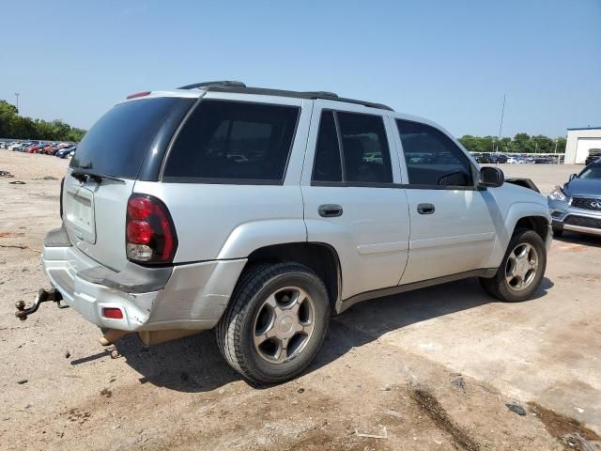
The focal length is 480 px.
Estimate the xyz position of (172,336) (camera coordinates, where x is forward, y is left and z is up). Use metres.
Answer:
(2.92, 0.78, -0.68)

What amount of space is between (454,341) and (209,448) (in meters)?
2.35

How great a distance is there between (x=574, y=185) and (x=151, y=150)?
344 inches

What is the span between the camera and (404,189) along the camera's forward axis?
3855 mm

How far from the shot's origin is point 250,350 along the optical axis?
10.00ft

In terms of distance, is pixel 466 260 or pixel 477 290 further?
pixel 477 290

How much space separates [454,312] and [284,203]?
2.57 metres

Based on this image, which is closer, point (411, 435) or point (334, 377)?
point (411, 435)

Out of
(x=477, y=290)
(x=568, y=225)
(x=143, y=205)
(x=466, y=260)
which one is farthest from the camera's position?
(x=568, y=225)

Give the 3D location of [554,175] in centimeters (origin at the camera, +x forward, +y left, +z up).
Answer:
(3312, -1760, 348)

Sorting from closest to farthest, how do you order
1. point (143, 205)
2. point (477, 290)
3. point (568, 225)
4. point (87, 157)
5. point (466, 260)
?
point (143, 205)
point (87, 157)
point (466, 260)
point (477, 290)
point (568, 225)

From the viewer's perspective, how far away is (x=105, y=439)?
2625 millimetres

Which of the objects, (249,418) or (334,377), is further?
(334,377)

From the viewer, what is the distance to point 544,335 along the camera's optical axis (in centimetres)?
427

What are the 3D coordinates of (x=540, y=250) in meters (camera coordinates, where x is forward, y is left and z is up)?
(5.22, -2.62, -0.27)

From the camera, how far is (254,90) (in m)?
3.23

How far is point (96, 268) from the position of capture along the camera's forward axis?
9.77ft

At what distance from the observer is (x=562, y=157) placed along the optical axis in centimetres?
7475

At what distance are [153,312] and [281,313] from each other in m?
0.88

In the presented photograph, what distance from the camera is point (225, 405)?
2990 millimetres

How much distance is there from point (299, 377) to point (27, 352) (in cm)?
206

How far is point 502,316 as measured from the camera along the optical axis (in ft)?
15.5

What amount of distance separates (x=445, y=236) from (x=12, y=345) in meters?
3.62
